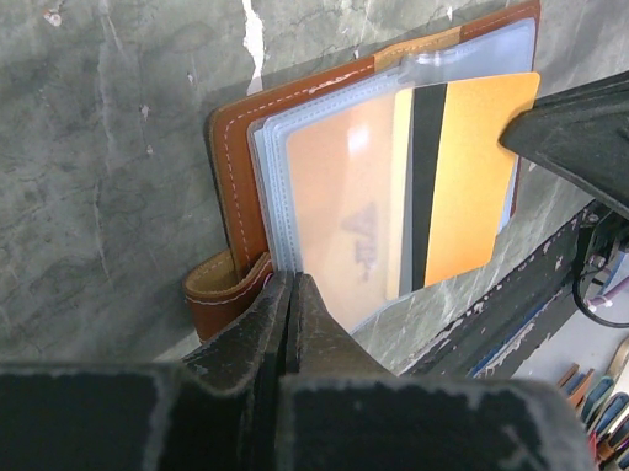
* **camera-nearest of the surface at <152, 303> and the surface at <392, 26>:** surface at <152, 303>
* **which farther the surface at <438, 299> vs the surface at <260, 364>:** surface at <438, 299>
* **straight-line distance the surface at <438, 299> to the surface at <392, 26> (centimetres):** 14.3
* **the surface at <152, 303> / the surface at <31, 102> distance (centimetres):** 5.9
